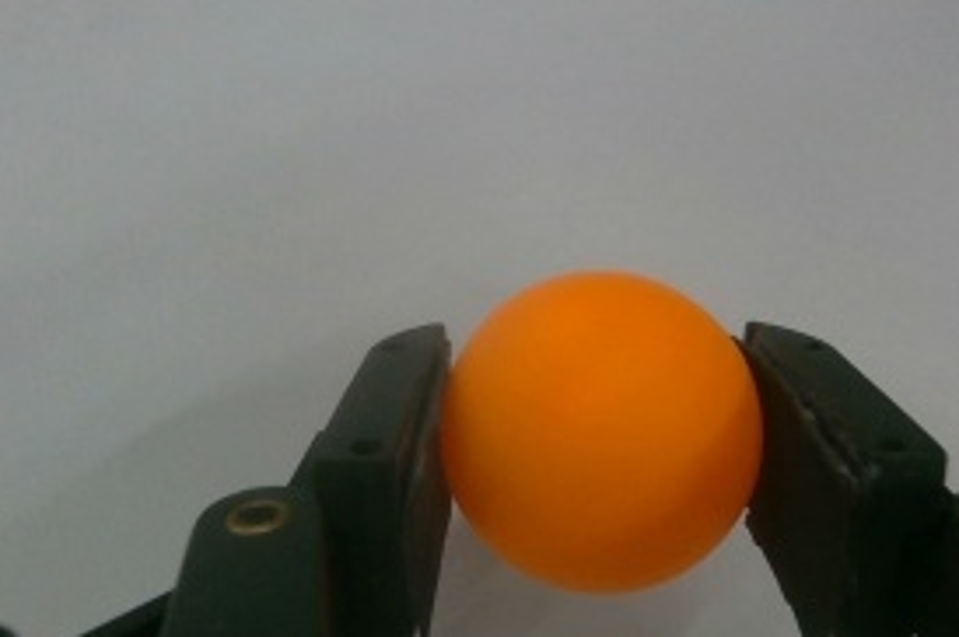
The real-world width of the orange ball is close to 3.3 cm.
